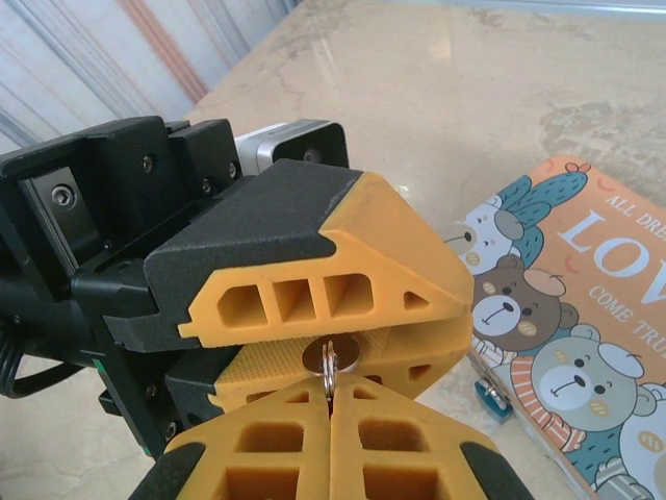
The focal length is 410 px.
Depth of the picture box at (567, 302) from the viewer in centimeters? Tell me briefly.
=> Looks like 21.2 centimetres.
Give the depth of the tiny blue padlock at (493, 401) relative to the camera. [centimeters] Answer in a sentence.
=> I'd estimate 23.9 centimetres.
Okay, the beige table at (500, 94) versus the point at (66, 44): which one's closer to the camera? Tell me briefly.
=> The beige table at (500, 94), by the look of it.
